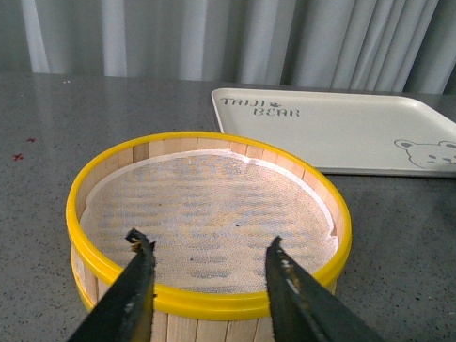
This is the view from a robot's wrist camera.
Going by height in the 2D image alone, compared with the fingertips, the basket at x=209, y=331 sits lower.
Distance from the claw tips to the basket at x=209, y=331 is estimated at 13.3 centimetres.
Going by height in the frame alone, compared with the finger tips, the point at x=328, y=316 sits lower.
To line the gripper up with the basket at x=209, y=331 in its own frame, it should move 1.2 centimetres right and 11.5 centimetres down.
